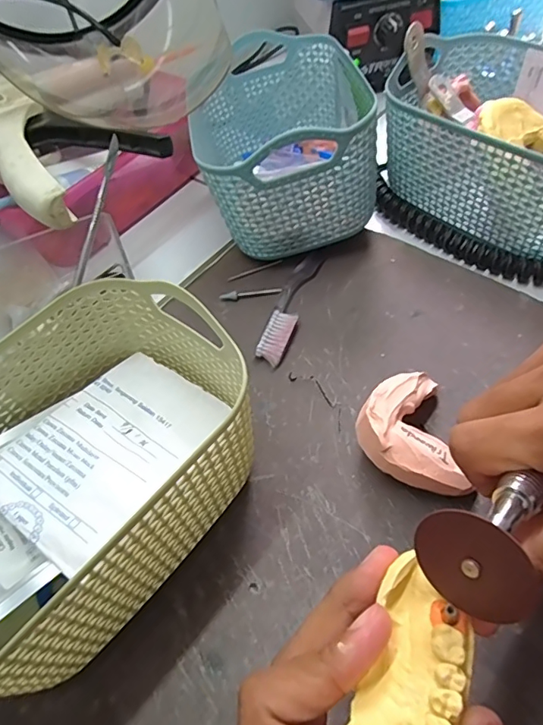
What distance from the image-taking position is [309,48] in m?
0.38

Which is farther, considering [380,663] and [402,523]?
[402,523]

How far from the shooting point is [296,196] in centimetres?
30.4

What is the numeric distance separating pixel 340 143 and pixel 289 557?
22.8 cm

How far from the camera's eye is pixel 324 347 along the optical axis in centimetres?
31.1

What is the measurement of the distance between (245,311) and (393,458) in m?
0.15

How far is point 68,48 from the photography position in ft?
1.22

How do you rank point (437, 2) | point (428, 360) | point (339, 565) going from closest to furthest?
point (339, 565), point (428, 360), point (437, 2)

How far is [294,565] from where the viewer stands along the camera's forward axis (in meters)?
0.24

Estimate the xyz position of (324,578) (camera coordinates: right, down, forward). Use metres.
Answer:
(0.025, 0.102, 0.232)

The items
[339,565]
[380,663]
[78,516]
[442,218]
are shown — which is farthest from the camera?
[442,218]

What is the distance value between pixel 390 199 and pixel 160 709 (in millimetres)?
346

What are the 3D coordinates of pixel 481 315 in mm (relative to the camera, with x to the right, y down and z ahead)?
(134, -30, 312)

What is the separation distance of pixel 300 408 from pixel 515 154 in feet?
0.63

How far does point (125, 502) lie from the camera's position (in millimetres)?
214

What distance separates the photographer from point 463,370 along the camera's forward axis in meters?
0.29

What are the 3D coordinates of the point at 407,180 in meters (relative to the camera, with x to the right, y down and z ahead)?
(0.100, -0.134, 0.359)

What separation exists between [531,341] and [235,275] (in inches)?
7.81

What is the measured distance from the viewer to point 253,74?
0.40 metres

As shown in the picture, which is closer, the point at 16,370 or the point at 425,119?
the point at 16,370

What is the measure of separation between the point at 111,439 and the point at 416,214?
263 mm

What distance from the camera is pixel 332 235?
1.101ft

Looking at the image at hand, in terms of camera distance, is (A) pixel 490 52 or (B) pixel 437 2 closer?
(A) pixel 490 52
